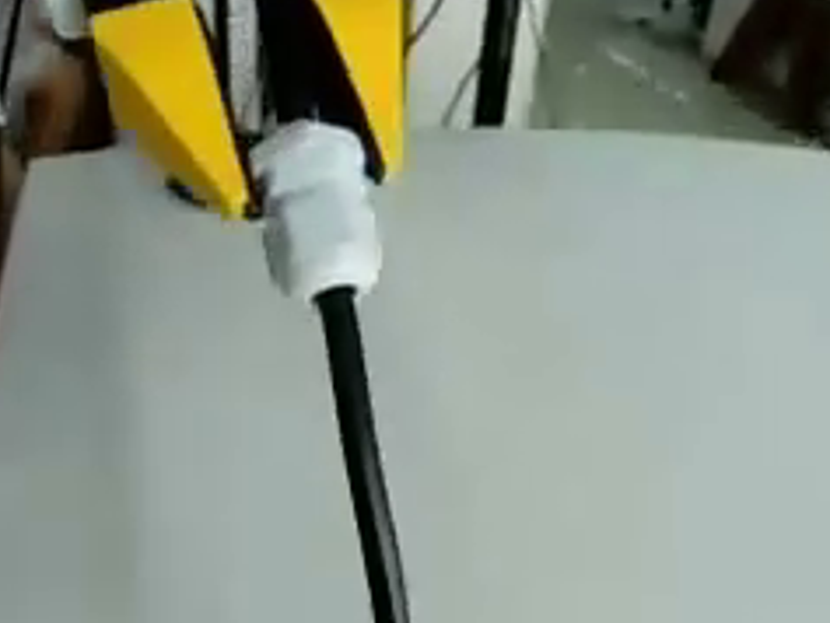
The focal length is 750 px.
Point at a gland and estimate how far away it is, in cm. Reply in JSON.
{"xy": [313, 215], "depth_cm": 12.3}
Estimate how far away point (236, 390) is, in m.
0.332
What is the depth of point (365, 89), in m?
0.131
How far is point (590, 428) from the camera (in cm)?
32.9
